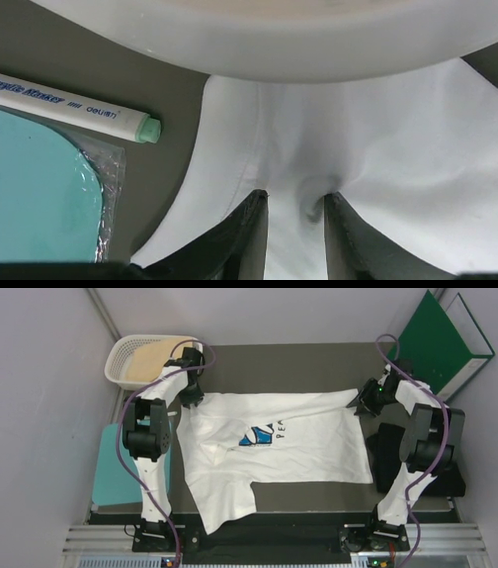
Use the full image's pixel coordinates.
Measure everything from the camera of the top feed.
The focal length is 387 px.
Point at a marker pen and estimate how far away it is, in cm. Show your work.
Position in the image: (59, 104)
Opposite edges: (59, 121), (67, 92)
Span in pixels = sqrt((67 - 59)^2 + (121 - 92)^2) = 30 px
Real span ≈ 1.2 cm
Depth = focal length * real span / span in pixels = 387 * 1.2 / 30 = 15.5 cm
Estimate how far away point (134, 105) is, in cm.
16.4
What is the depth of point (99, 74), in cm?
16.0
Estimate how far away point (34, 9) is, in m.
0.150
